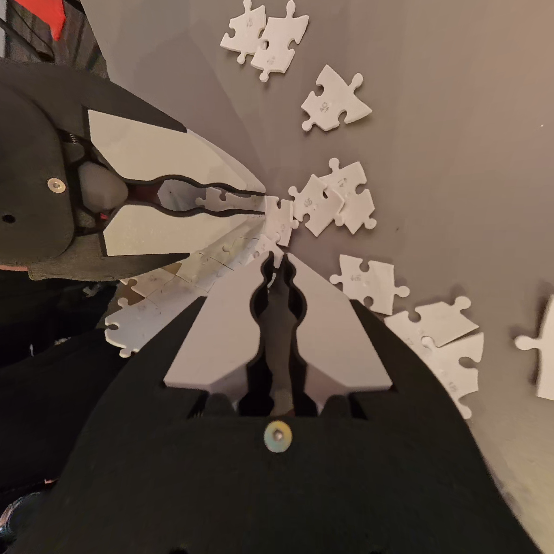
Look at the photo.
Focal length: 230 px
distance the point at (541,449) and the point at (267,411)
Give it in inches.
Somewhere around 5.7 inches.

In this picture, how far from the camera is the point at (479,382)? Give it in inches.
About 4.1 inches from the camera.

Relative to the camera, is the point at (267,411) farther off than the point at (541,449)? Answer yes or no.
Yes

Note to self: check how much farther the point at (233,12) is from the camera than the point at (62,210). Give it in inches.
That's about 2.3 inches.

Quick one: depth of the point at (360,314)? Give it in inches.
Roughly 3.5 inches from the viewpoint.

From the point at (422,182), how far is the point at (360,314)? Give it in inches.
I get 2.9 inches.

